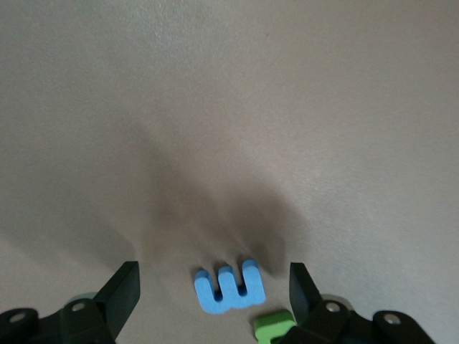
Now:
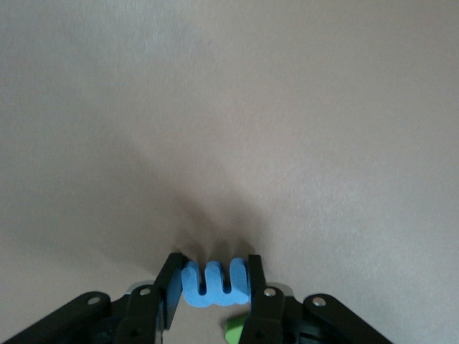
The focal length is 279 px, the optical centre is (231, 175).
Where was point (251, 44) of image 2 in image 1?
[310, 41]
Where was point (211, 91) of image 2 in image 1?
[264, 87]
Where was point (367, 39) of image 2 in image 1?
[431, 43]
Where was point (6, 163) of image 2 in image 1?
[51, 146]
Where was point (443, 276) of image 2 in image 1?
out of view
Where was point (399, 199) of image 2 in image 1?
[443, 211]
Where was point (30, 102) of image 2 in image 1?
[79, 86]
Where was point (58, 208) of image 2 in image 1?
[99, 194]
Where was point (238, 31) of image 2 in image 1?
[298, 26]
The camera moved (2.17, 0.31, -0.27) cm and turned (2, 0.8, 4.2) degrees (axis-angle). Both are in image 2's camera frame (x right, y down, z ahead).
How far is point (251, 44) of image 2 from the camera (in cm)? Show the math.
Match in image 1: (310, 41)
Lens distortion: small
Corrected for the turn = (310, 41) rotated by (-2, -0.8, -4.2) degrees = (295, 48)
Disparity in x = 295 - 251 = 44 px
Pixels from centre = 295 - 231 = 64 px
Depth = (focal length · move right - pixels from centre · move ahead) / disparity = (279 · 2.17 - 64 · (-0.27)) / 44 = (605.43 - (-17.28)) / 44 = 622.71 / 44 = 14.2 cm
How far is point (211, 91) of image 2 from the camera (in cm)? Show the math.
Match in image 1: (264, 87)
Lens distortion: small
Corrected for the turn = (264, 87) rotated by (-2, -0.8, -4.2) degrees = (254, 96)
Disparity in x = 254 - 211 = 43 px
Pixels from centre = 254 - 231 = 23 px
Depth = (focal length · move right - pixels from centre · move ahead) / disparity = (279 · 2.17 - 23 · (-0.27)) / 43 = (605.43 - (-6.21)) / 43 = 611.64 / 43 = 14.2 cm
